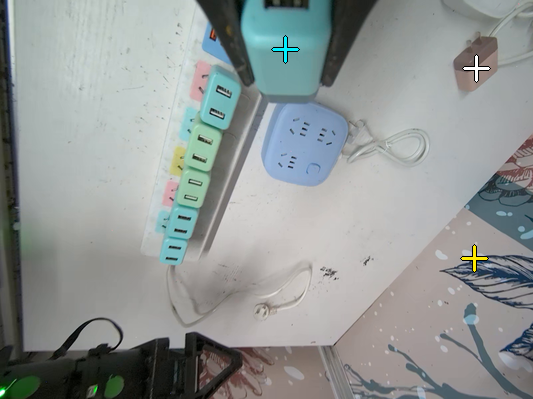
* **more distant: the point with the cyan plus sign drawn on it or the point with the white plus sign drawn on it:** The point with the white plus sign drawn on it.
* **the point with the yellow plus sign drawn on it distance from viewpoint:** 44.1 centimetres.
